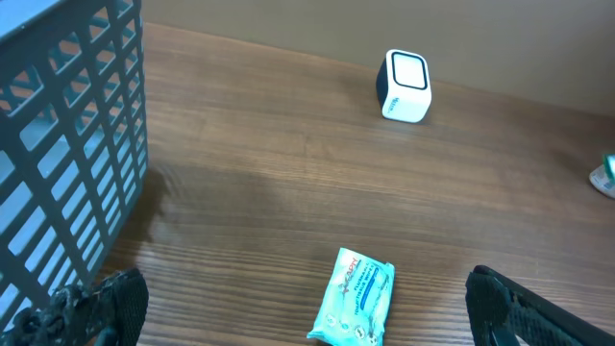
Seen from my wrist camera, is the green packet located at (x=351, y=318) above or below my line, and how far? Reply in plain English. In gripper coordinates, the vertical delta from the gripper's pointing axis to the green packet located at (x=351, y=318) is 0.195 metres down.
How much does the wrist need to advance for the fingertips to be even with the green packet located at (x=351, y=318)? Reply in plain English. Only counting the approach direction, the green packet located at (x=351, y=318) is forward of the fingertip plane by 0.145 metres.
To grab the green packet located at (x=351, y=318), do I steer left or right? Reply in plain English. Measured against the claw, the green packet located at (x=351, y=318) lies right.
